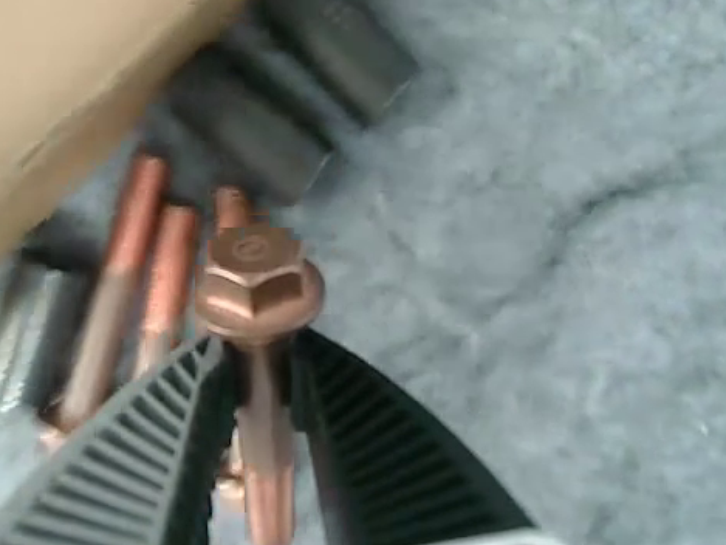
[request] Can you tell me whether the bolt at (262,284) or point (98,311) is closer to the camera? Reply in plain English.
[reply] Between the bolt at (262,284) and point (98,311), the one more in the foreground is the bolt at (262,284).
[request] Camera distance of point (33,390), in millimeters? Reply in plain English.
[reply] The depth of point (33,390) is 149 mm.
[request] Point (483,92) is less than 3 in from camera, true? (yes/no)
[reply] No.
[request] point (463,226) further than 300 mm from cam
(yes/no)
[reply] No.
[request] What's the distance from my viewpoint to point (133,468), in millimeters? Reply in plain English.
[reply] The camera sees point (133,468) at a depth of 91 mm.
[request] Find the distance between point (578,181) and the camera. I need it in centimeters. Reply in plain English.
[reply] Looking through the camera, point (578,181) is about 16.1 cm away.
